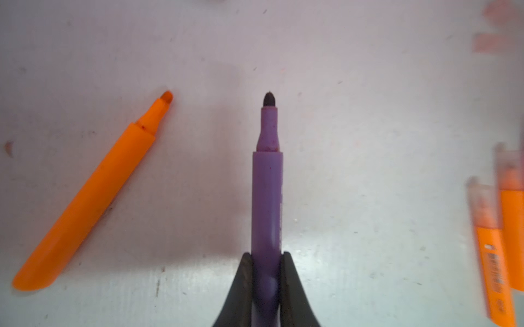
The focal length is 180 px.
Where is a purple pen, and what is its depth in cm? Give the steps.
Location: (268, 159)
Edges: (251, 209), (281, 210)
Size in the image = sqrt((281 - 251)^2 + (210 - 209)^2) = 30 px
True size ≈ 1.3 cm
Distance = focal length * true size / size in the image = 180 * 1.3 / 30 = 7.8 cm
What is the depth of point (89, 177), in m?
0.109
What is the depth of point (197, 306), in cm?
12.1
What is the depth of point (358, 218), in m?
0.148
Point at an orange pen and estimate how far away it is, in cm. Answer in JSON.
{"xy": [50, 258], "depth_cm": 9.5}
